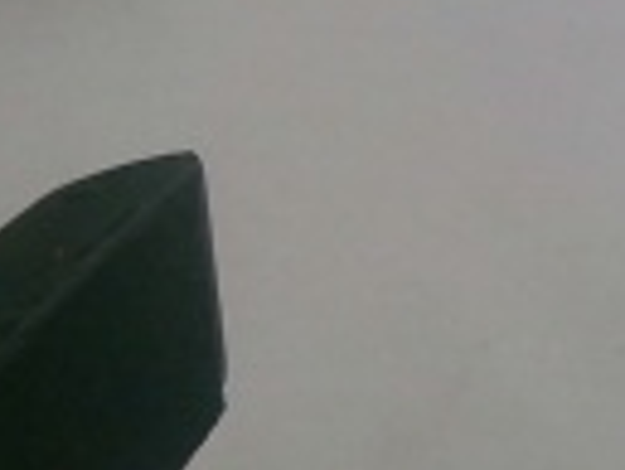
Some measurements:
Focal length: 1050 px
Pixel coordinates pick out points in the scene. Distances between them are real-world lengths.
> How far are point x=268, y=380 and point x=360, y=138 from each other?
roughly 2.7 inches
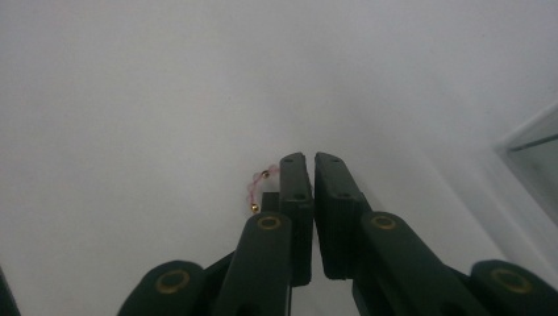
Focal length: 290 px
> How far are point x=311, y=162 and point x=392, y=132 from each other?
roughly 1.5 inches
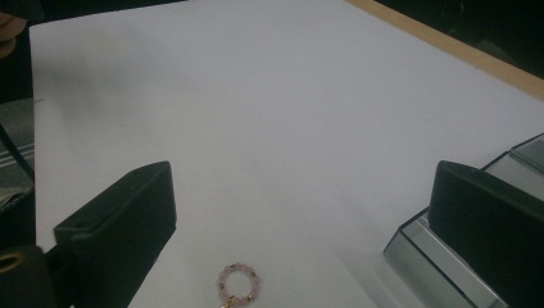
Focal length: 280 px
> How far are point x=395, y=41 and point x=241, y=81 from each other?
roughly 9.6 inches
